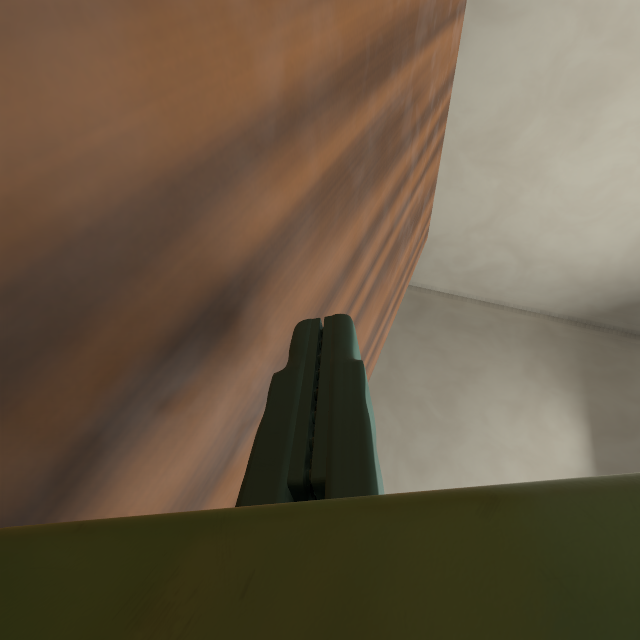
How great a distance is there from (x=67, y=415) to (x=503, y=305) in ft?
12.420

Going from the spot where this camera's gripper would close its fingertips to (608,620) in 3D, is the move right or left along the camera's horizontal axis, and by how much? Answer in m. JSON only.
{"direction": "right", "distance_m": 0.022}

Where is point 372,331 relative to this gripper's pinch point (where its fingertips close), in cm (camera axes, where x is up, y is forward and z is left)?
(-1.4, 21.7, -5.5)

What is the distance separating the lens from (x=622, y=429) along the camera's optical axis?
243.0cm

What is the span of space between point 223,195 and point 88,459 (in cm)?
8.1

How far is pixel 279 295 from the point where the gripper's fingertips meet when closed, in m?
0.025

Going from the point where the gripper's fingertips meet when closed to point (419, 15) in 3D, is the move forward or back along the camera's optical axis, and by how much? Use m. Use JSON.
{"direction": "forward", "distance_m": 0.079}

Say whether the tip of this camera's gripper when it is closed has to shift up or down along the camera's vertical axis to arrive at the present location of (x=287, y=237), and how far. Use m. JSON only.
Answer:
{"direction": "up", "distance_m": 0.035}

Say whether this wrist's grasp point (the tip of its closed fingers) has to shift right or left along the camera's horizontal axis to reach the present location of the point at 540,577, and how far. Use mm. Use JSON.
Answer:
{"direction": "right", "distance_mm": 19}

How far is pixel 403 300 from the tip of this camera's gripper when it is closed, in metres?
3.497

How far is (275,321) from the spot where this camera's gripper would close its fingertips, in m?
0.026

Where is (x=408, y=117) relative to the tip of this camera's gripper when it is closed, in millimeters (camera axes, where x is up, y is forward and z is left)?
(168, 122, -69)

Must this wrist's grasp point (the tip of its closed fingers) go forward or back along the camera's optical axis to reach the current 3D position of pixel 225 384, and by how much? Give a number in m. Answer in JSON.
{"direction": "back", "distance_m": 0.019}

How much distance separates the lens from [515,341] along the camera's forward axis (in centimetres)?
302.6

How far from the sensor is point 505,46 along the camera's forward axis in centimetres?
193.6

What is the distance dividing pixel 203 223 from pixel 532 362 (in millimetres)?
3401

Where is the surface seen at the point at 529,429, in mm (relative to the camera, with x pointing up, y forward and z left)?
(-853, 2506, -1631)

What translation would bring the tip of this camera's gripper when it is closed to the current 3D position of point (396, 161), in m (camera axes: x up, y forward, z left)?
(0.132, 0.123, -0.060)

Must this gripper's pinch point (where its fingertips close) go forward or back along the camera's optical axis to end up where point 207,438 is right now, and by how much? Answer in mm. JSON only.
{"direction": "back", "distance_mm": 21}

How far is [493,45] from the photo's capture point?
1.955 m
